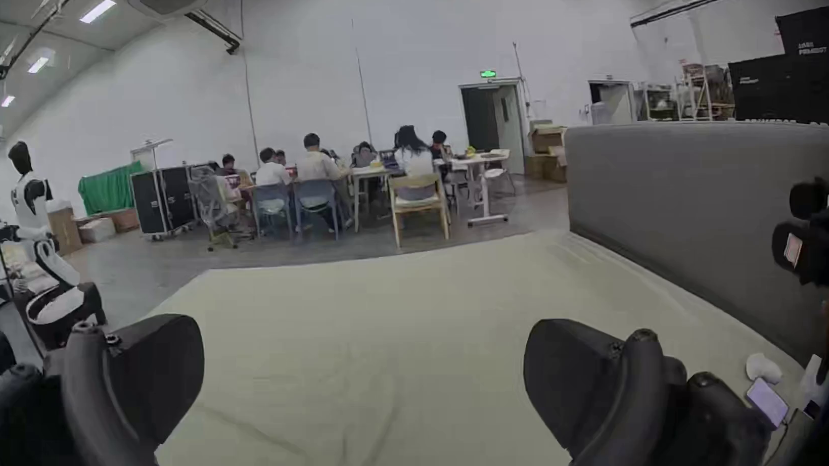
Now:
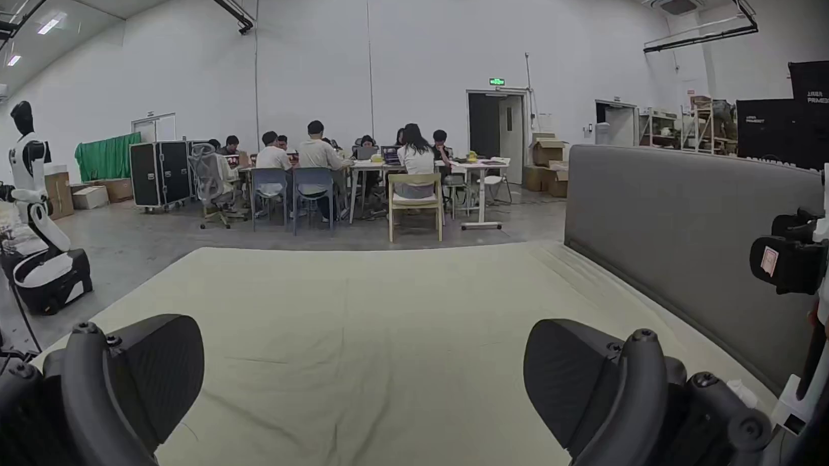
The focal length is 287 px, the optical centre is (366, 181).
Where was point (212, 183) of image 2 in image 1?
[215, 205]
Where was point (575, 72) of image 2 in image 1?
[565, 55]
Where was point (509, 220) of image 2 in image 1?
[515, 211]
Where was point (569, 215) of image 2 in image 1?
[571, 201]
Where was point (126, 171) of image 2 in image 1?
[129, 201]
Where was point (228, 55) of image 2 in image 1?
[217, 76]
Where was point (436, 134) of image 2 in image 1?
[436, 134]
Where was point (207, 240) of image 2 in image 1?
[216, 262]
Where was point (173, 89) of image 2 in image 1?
[168, 116]
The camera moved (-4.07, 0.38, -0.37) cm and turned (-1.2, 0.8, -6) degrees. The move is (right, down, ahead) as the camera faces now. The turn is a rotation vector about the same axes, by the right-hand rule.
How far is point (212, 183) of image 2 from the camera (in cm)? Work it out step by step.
Same point in image 1: (215, 205)
Lens distortion: too large to triangulate
Estimated depth ≈ 345.6 cm
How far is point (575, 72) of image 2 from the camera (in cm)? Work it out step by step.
Same point in image 1: (565, 55)
Lens distortion: too large to triangulate
Estimated depth ≈ 561.5 cm
